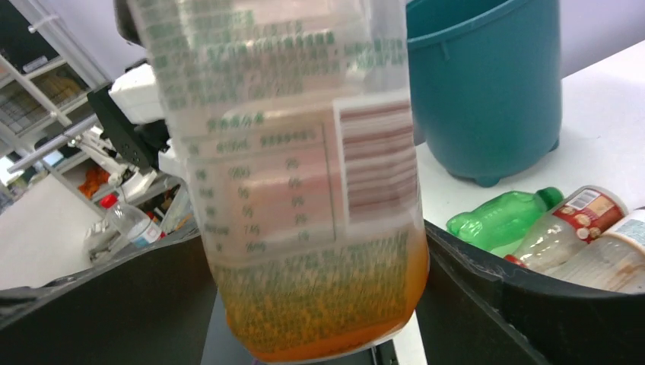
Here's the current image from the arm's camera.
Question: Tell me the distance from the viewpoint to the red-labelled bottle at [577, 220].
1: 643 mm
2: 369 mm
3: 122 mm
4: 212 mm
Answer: 2

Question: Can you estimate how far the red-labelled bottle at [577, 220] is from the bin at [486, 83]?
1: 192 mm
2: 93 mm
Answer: 1

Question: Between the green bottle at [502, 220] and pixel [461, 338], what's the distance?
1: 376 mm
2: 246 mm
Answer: 1

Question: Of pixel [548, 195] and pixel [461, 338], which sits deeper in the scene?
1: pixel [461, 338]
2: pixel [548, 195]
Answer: 2

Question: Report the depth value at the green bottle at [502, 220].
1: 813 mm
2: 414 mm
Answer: 2

